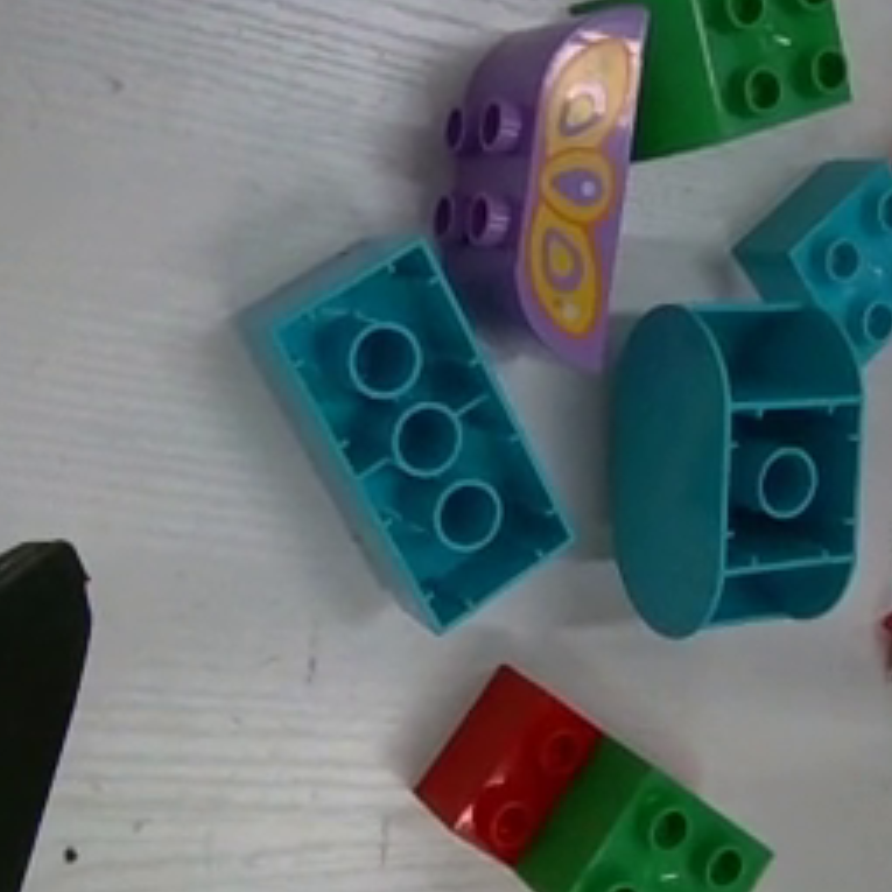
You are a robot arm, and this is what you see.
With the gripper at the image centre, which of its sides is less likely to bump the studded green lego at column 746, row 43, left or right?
left
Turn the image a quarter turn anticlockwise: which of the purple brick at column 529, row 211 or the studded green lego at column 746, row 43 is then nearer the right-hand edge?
the purple brick
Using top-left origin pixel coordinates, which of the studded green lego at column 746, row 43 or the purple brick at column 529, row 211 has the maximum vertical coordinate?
the purple brick
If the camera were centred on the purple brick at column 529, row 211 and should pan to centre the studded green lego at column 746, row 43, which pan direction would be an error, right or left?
left
